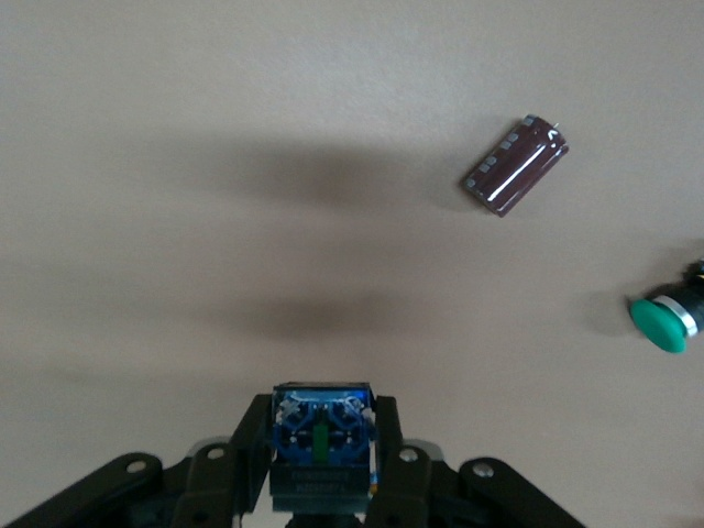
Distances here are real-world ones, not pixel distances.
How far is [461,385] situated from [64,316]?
0.905 ft

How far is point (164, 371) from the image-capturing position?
296mm

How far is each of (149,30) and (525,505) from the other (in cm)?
27.4

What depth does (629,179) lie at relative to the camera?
0.258 metres

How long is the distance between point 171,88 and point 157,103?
0.039 feet

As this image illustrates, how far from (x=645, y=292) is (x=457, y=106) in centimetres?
17.7

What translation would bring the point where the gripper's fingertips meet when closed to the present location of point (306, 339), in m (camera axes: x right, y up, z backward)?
(-0.022, 0.010, -0.125)

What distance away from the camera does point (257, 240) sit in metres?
0.268

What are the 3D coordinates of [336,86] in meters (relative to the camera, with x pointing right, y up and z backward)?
(-0.011, 0.102, -0.241)

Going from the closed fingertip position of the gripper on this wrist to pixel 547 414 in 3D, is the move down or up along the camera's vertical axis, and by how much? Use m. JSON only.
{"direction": "down", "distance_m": 0.049}

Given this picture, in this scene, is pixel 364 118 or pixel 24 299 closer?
pixel 364 118

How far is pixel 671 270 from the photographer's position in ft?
0.905

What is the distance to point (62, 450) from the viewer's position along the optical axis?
316 mm

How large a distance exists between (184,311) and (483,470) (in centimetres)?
22.9

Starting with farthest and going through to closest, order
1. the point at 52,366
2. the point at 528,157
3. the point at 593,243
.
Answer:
the point at 52,366, the point at 593,243, the point at 528,157

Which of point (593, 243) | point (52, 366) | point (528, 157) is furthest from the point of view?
point (52, 366)

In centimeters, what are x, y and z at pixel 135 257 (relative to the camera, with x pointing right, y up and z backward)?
(-14.0, 0.5, -27.1)

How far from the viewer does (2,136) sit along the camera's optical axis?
9.75 inches

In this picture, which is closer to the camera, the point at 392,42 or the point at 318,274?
the point at 392,42

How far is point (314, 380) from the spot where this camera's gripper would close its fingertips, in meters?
0.137

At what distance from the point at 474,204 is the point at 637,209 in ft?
0.338

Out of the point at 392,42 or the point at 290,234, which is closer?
the point at 392,42

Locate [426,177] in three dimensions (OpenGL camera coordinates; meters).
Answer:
(0.043, 0.053, -0.257)

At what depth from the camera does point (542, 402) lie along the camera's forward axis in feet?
1.006

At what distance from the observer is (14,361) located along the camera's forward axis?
0.293 metres

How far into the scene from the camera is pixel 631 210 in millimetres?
264

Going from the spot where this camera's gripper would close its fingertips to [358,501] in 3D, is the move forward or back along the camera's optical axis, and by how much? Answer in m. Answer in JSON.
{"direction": "back", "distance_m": 0.026}
